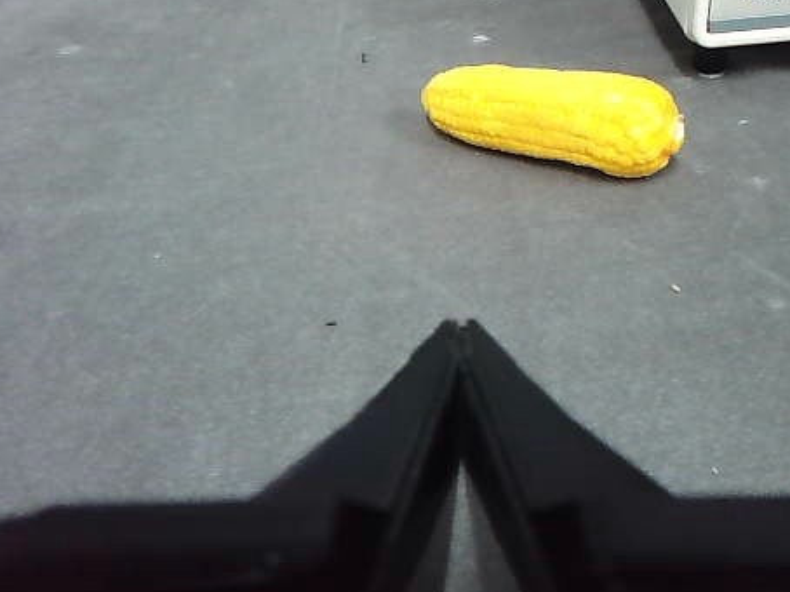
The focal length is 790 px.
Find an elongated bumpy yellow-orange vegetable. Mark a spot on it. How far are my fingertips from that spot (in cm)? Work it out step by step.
Where the fingertips would meet: at (465, 377), depth: about 12.3 cm
Elongated bumpy yellow-orange vegetable: at (616, 124), depth: about 34.3 cm
Ahead = object depth - fingertip depth = 34.3 - 12.3 = 22.0 cm
Right of the fingertips: about 6.8 cm
Down from the fingertips: about -5.7 cm
Straight-line distance = sqrt(ahead^2 + right^2 + down^2) = sqrt(22.0^2 + 6.8^2 + (-5.7)^2) = 23.7 cm
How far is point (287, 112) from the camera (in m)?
0.447
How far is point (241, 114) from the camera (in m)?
0.449
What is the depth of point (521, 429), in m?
0.092
